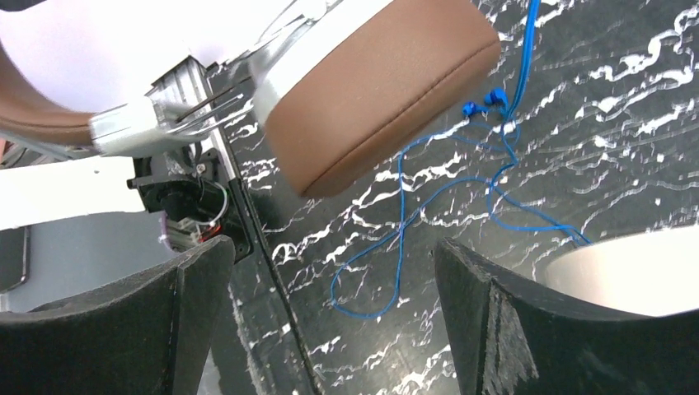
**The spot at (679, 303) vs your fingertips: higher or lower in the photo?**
lower

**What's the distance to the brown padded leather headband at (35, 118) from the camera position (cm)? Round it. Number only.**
13

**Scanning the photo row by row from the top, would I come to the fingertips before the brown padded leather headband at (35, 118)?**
no

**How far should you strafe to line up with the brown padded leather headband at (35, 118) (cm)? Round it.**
left 11

